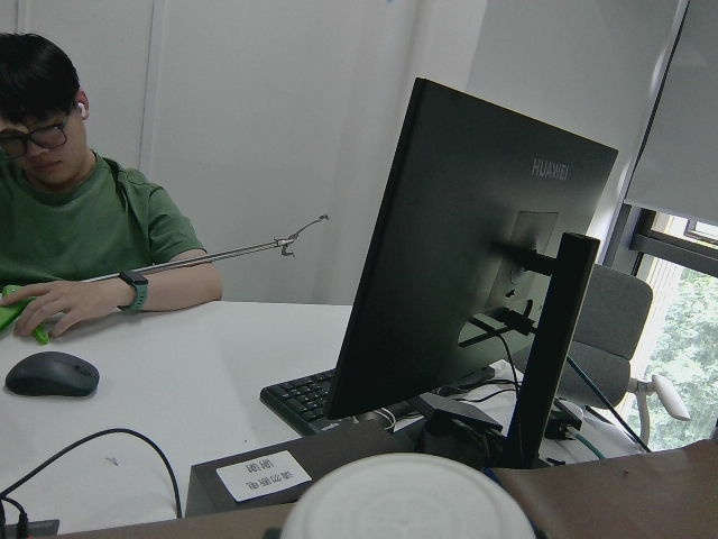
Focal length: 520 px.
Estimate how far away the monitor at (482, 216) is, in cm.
55.4
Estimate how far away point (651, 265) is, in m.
2.344
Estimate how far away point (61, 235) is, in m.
1.008
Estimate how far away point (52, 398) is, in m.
0.654
